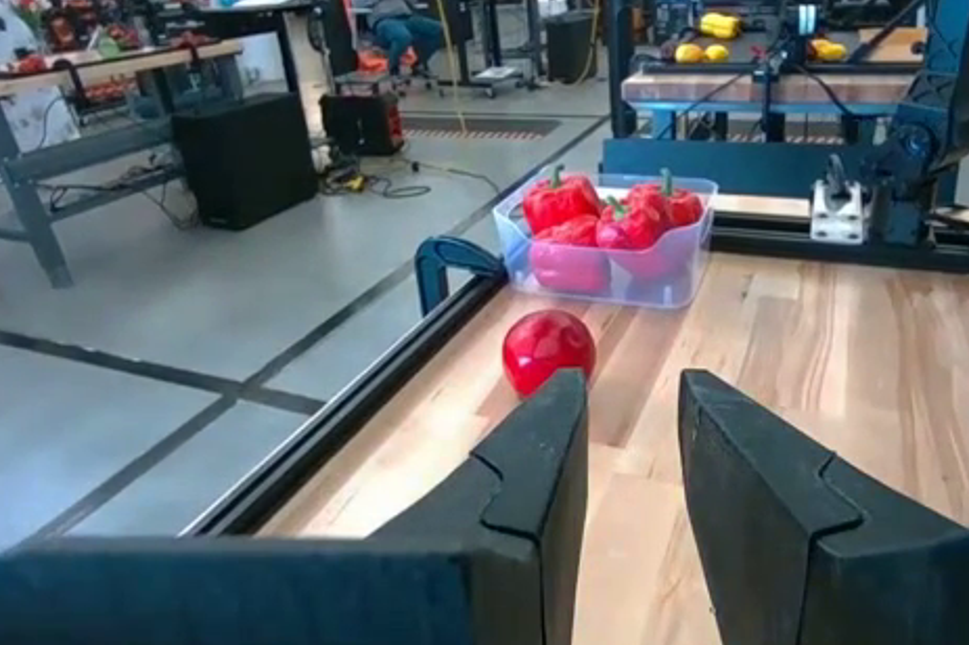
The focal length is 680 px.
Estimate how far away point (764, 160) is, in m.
1.43
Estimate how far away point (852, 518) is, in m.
0.06
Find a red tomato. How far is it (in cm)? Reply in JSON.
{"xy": [547, 342], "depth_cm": 47.5}
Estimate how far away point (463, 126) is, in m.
4.94
